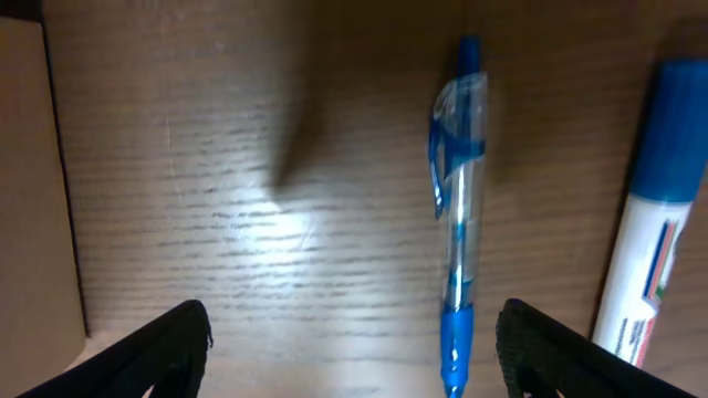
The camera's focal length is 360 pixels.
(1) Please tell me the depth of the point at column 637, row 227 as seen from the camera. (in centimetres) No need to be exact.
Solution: 11 cm.
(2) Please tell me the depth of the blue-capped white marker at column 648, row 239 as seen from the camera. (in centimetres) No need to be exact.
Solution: 11 cm.
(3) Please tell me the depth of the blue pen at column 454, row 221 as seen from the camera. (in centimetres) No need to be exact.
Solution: 12 cm.
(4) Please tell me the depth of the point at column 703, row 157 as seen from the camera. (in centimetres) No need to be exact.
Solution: 10 cm.
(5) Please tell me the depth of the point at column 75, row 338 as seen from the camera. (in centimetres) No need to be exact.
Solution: 15 cm.
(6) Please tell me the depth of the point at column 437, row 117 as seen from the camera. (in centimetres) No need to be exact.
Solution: 11 cm.
